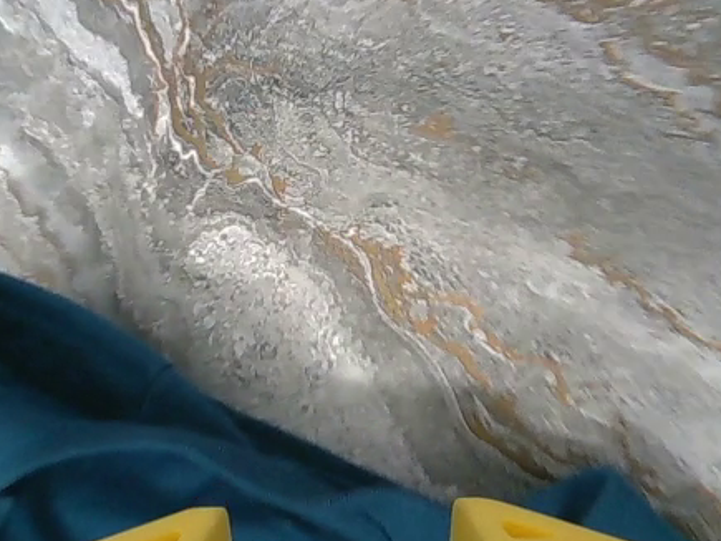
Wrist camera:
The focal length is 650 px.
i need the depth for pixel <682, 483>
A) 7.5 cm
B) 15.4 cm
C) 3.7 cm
B
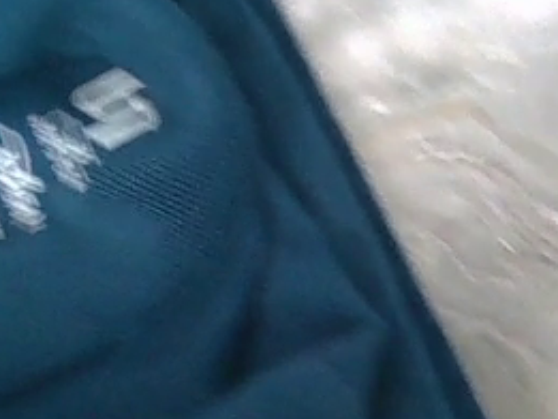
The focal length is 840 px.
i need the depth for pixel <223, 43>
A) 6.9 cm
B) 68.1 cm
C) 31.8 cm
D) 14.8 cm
D
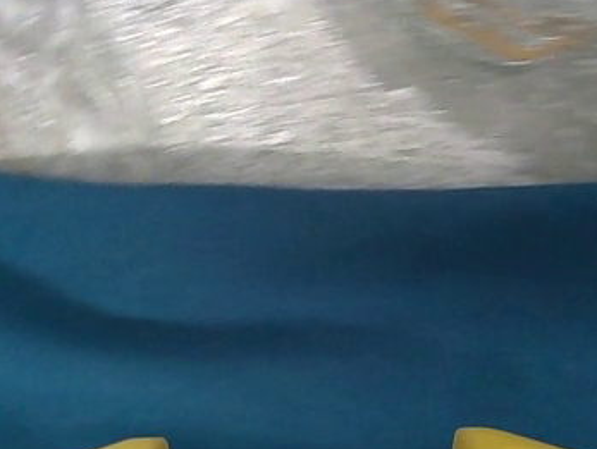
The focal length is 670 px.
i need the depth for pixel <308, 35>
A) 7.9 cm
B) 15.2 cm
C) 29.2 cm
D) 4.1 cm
B
